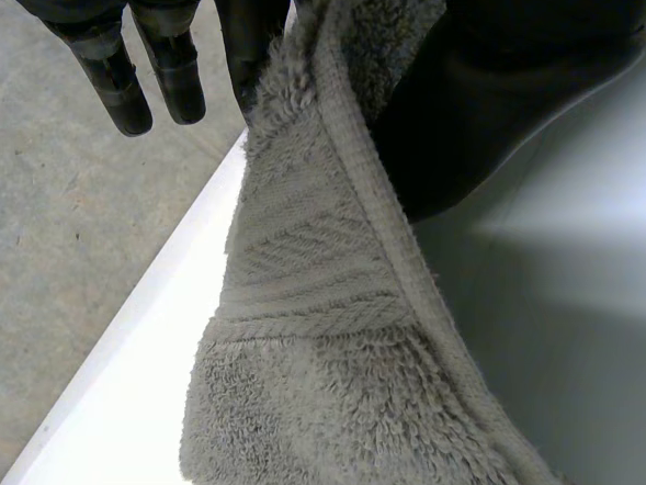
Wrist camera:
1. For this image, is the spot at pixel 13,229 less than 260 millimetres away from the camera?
No.
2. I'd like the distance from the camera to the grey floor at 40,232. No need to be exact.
Roughly 540 millimetres.
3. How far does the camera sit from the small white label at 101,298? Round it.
This image doesn't seem to have a small white label in it.
